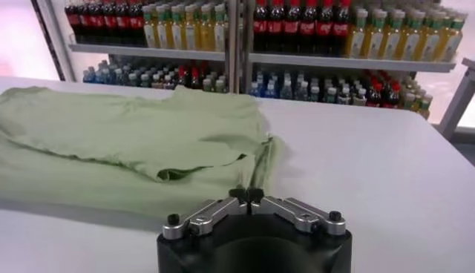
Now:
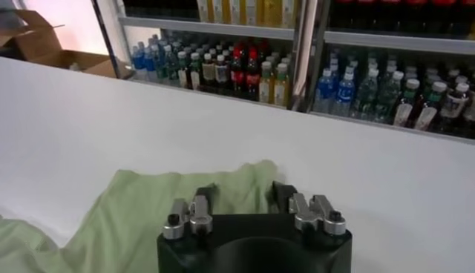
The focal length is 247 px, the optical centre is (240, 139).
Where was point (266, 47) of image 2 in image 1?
[206, 67]
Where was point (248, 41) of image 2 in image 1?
[190, 63]
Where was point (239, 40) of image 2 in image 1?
[183, 63]
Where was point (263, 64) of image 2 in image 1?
[204, 81]
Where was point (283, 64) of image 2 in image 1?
[220, 80]
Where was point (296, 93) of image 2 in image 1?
hidden
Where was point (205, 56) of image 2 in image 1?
[154, 76]
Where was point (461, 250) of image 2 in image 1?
[289, 134]
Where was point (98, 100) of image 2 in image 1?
[82, 94]
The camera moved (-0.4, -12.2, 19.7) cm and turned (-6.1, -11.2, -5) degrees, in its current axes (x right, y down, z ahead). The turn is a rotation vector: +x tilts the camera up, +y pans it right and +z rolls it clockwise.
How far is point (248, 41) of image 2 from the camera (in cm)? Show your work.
Match in image 1: (190, 63)
Lens distortion: small
With the camera's turn undone = (190, 63) rotated by (6.1, 11.2, 5) degrees = (246, 33)
Shift in y = 33 − 41 = -8 px, too small to triangulate
Estimated depth ≈ 118.3 cm
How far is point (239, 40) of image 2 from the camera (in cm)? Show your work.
Match in image 1: (183, 63)
Lens distortion: small
With the camera's turn undone = (183, 63) rotated by (6.1, 11.2, 5) degrees = (239, 33)
Shift in y = 33 − 40 = -7 px, too small to triangulate
Estimated depth ≈ 120.8 cm
